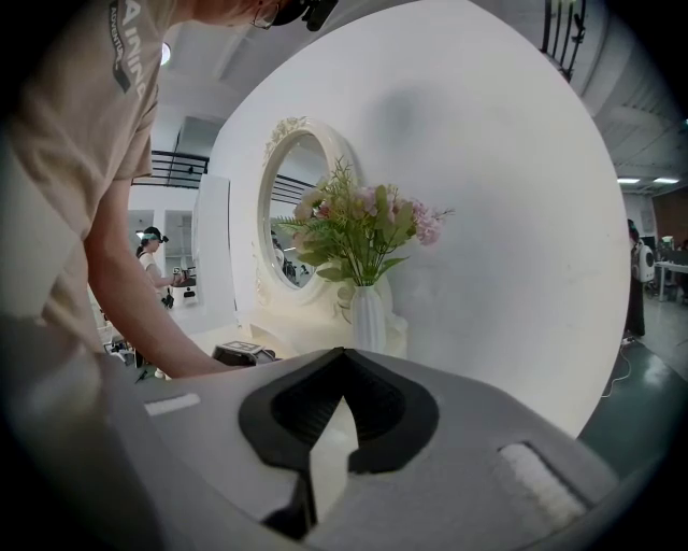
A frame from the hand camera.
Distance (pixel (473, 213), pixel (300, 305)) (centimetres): 50.6
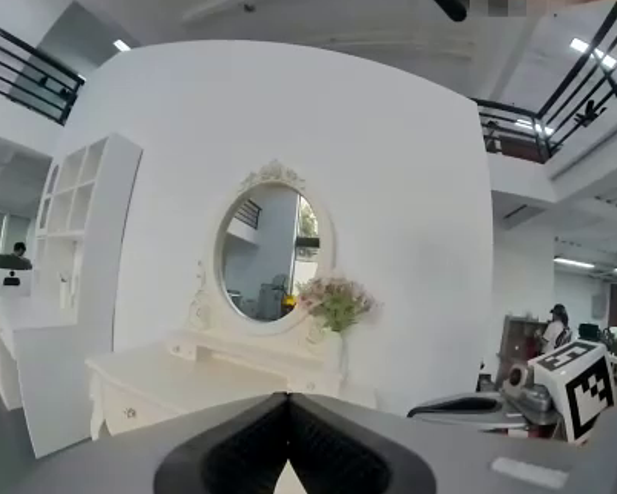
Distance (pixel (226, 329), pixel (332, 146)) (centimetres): 87.6
